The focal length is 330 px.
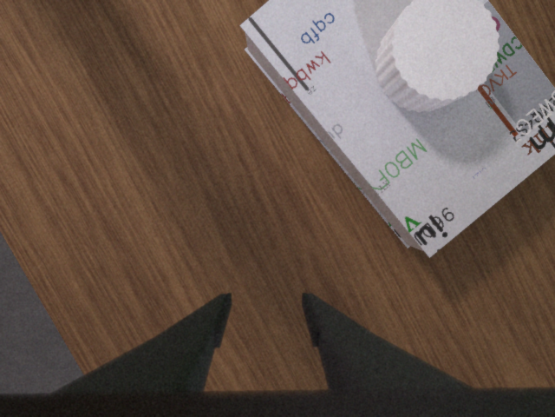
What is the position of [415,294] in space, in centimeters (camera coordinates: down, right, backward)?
(6.2, 10.1, -23.7)

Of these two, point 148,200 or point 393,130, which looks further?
point 148,200

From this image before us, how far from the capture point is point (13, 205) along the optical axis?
22.8 cm

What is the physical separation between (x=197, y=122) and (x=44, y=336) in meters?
0.998

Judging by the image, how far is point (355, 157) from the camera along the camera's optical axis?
197 mm

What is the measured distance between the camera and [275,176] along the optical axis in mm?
230

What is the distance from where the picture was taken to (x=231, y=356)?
23.7 cm

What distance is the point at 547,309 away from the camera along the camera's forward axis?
240mm

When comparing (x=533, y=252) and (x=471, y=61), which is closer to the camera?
(x=471, y=61)

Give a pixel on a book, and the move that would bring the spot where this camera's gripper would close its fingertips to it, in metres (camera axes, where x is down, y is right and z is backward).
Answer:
(395, 142), offset (-0.078, 0.075, -0.061)

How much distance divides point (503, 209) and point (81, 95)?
0.309 m

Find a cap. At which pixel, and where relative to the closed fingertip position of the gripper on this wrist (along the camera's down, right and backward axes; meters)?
[437, 53], offset (-0.118, 0.087, -0.032)

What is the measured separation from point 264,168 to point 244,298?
0.094 meters

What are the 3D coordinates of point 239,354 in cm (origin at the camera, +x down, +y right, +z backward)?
(10.6, -2.7, -23.7)

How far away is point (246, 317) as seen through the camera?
23.5 centimetres

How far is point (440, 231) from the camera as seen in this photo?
0.658 feet

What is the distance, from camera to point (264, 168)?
230 millimetres

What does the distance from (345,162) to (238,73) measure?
96 millimetres

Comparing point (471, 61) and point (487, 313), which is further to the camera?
point (487, 313)
